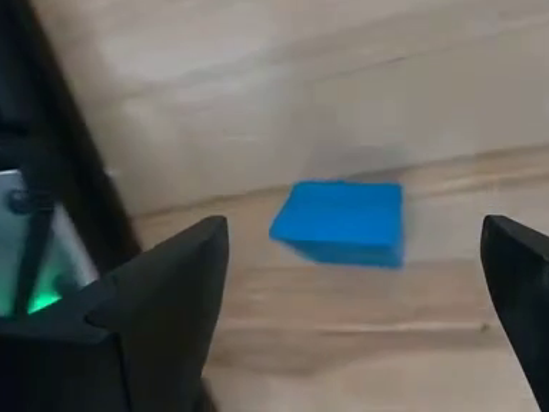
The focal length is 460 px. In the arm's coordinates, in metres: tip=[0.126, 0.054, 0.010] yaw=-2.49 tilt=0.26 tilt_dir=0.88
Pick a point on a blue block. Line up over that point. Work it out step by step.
Blue block: at (342, 222)
Going straight down, the gripper lands at: (360, 239)
Offset right in the picture ≈ -0.005 m
Offset up in the picture ≈ 0.002 m
Picture right, in the arm's axes = (cos(yaw), sin(yaw)) = (cos(-2.49), sin(-2.49)) = (-0.795, -0.606)
Picture up, in the arm's axes = (-sin(yaw), cos(yaw)) = (0.606, -0.795)
Move = offset right × picture right + offset up × picture up = -0.005 × (-0.795, -0.606) + 0.002 × (0.606, -0.795) = (0.005, 0.001) m
Target = tip + move = (0.126, 0.054) + (0.005, 0.001) = (0.131, 0.055) m
Distance to move = √(0.005² + 0.001²) = 0.005 m
Lined up before the move (within 0.02 m)? 0.005 < 0.02, so yes
